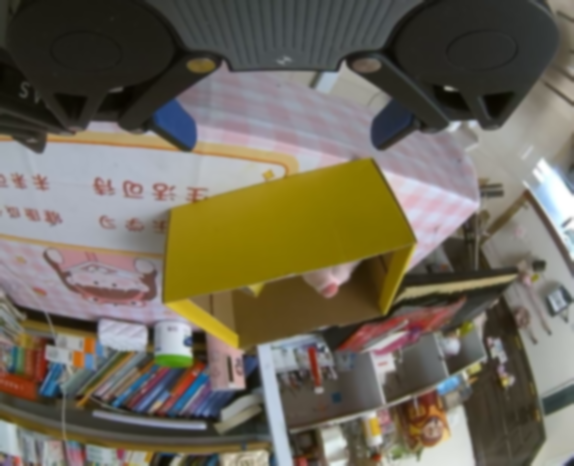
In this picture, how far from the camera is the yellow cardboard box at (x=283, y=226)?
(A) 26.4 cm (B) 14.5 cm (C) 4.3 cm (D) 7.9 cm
(A)

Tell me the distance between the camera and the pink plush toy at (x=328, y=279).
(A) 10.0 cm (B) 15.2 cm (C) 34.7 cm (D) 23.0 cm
(C)

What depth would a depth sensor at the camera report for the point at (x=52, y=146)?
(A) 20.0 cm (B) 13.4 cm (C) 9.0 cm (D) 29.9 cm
(A)

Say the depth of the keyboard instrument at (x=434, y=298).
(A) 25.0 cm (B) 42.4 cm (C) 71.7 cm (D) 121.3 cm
(C)

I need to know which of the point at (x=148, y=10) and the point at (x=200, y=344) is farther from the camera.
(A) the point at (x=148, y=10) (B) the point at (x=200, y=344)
(B)

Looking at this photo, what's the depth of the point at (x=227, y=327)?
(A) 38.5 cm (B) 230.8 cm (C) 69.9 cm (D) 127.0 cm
(A)

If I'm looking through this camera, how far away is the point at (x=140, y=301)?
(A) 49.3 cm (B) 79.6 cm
(A)

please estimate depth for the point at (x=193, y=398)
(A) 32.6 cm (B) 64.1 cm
(B)

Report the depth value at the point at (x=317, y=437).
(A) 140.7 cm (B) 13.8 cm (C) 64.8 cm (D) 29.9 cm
(C)

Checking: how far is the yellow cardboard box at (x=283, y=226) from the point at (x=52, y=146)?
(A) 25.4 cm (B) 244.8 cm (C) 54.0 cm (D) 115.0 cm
(A)

